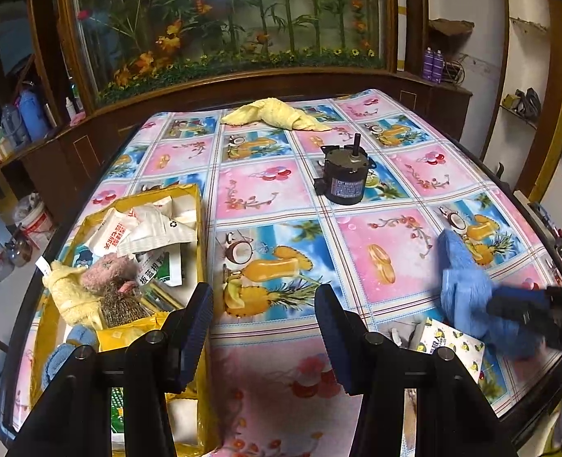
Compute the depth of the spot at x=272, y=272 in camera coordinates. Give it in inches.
10.1 in.

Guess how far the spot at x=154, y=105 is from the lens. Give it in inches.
44.4 in.

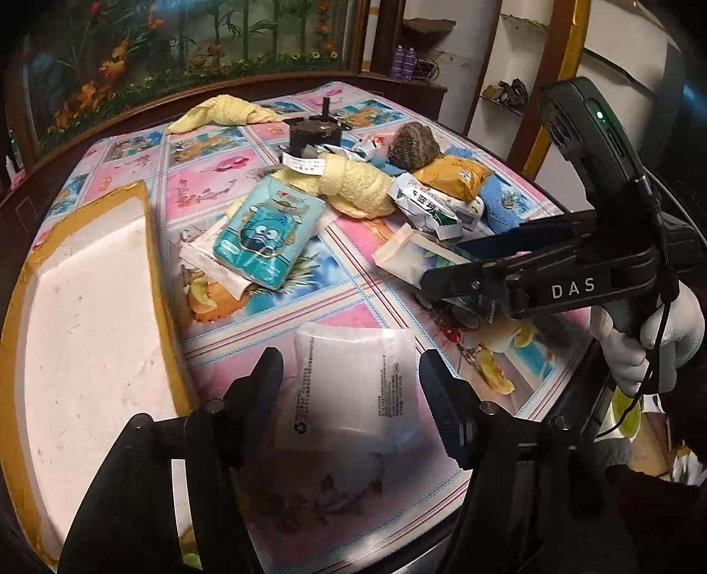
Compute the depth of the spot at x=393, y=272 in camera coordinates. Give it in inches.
6.9 in.

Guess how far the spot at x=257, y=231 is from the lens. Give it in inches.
6.8 in.

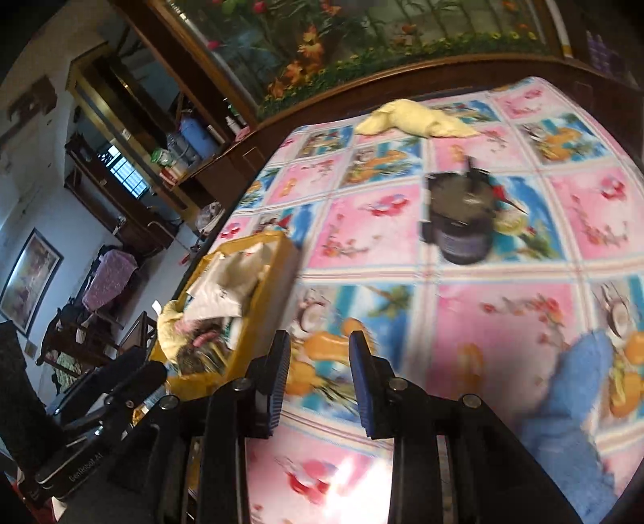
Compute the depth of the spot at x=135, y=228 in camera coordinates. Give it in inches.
116.3 in.

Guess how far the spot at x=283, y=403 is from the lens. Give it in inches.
7.8 in.

